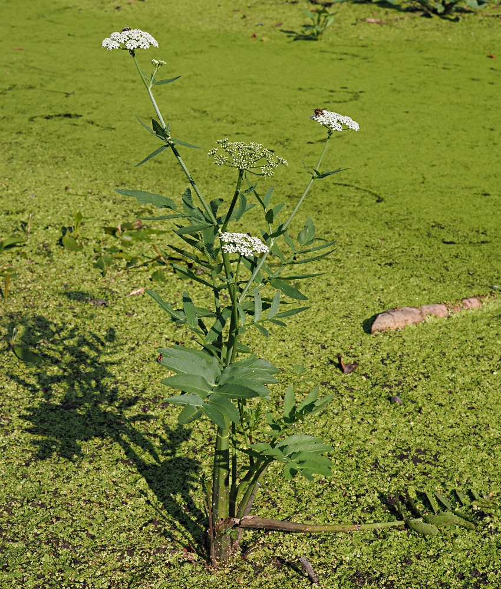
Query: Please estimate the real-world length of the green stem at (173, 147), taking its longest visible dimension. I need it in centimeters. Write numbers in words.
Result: Twenty-six centimetres.
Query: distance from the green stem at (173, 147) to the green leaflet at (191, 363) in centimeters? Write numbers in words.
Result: Thirty centimetres.
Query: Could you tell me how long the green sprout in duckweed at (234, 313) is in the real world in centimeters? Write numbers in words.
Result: Seventy-two centimetres.
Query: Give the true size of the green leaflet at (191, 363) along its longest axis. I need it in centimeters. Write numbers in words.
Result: Eight centimetres.
